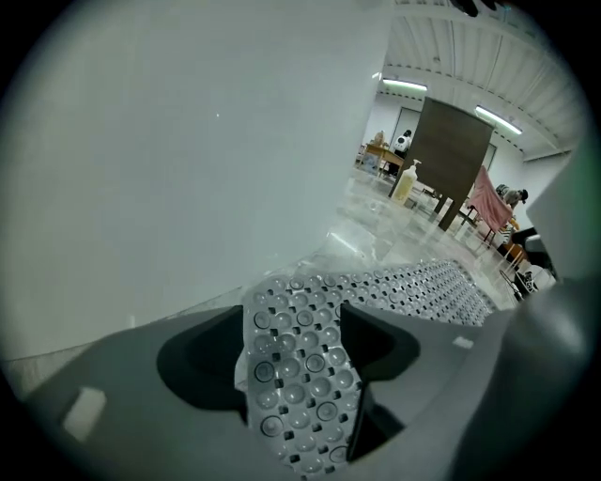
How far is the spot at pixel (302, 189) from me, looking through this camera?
about 16.1 centimetres
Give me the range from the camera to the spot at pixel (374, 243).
about 35.8 centimetres
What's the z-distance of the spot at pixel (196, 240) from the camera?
about 10.8 centimetres
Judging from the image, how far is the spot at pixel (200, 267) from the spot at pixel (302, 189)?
about 13.9 centimetres
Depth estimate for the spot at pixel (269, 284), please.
about 20.0 centimetres
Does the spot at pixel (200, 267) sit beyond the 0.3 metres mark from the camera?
no
